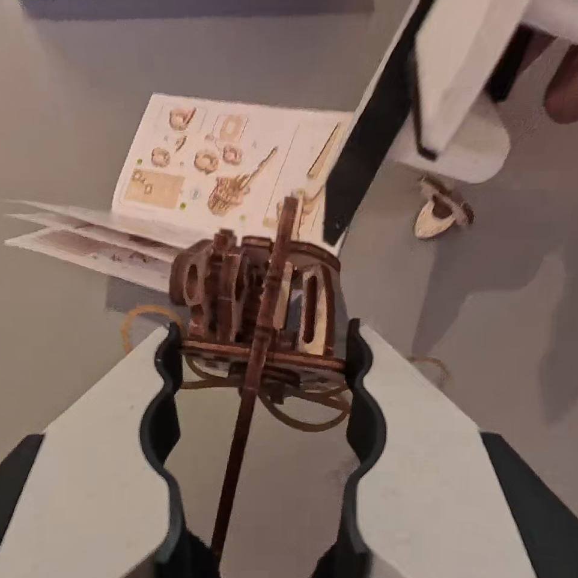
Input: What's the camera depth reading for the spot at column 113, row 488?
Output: 7.5 cm.
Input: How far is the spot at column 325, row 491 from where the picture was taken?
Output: 24.8 cm.
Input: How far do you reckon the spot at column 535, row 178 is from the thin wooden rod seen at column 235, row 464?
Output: 23.0 cm.
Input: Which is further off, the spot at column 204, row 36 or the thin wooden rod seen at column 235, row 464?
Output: The spot at column 204, row 36.
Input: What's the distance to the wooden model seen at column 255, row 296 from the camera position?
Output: 13.3 cm.
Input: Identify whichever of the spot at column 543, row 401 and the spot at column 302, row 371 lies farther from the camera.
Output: The spot at column 543, row 401.
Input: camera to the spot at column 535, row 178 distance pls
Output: 27.9 cm.
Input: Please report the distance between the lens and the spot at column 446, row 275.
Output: 27.3 cm.
